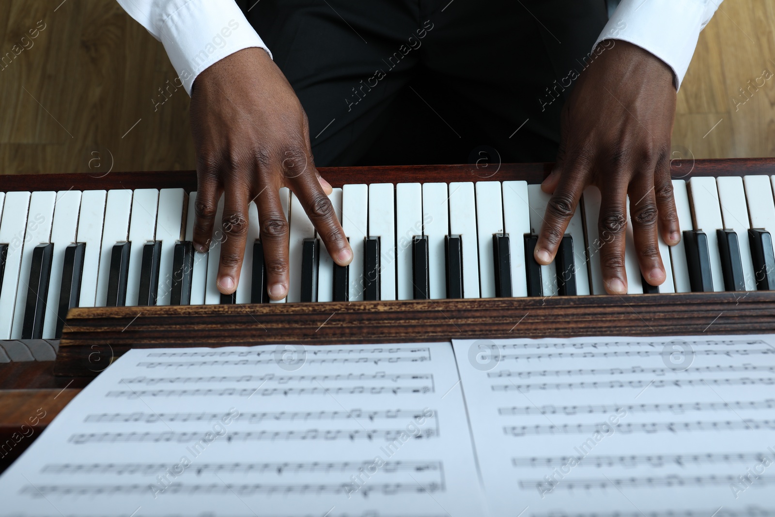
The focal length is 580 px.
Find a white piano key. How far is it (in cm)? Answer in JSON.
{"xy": [60, 244], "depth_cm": 54.2}
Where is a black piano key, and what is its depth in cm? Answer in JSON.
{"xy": [37, 292], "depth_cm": 53.4}
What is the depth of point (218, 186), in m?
0.542
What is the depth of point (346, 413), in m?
0.386
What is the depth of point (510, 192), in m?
0.537
